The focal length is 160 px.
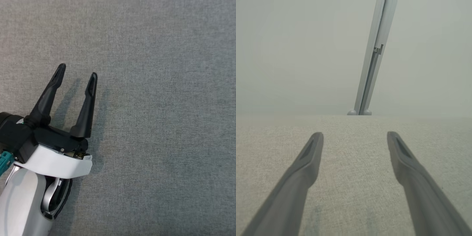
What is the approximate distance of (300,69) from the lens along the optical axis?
51.0cm

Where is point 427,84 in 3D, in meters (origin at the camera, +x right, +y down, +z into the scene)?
(0.334, -0.151, 0.725)

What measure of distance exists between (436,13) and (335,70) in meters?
0.43

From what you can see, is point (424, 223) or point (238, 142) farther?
point (238, 142)

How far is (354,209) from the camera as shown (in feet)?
0.47

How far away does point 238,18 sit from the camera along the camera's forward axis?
405mm

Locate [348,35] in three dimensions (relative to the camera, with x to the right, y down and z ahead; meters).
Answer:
(-0.019, -0.260, 0.520)

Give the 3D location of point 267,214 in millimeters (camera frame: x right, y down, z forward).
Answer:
(-30, 33, 53)

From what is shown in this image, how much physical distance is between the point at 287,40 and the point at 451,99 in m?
0.78

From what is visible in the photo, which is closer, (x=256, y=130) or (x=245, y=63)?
(x=256, y=130)

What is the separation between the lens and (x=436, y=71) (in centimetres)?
70.6

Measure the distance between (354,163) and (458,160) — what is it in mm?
173

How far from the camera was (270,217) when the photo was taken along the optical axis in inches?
2.07

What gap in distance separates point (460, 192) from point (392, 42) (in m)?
0.55

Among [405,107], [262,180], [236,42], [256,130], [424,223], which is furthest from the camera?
[405,107]

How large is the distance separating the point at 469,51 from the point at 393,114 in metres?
0.44

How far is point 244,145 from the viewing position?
0.652 ft

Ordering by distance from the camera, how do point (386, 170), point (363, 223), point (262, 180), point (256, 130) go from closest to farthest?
point (363, 223) < point (262, 180) < point (386, 170) < point (256, 130)

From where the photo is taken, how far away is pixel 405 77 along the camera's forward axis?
0.67m

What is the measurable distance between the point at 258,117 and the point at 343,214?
0.22 meters

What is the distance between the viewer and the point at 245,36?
425mm

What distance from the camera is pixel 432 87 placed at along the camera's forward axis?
74.0 cm

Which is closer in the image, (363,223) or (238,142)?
(363,223)
